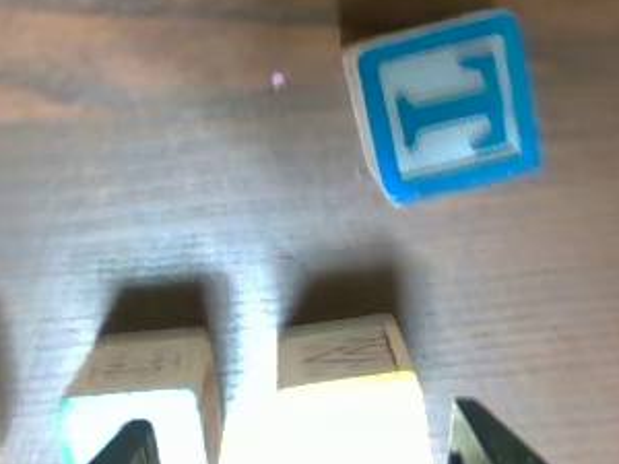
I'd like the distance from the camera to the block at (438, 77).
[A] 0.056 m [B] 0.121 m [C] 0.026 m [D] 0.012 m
B

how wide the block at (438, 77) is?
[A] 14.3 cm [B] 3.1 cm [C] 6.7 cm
B

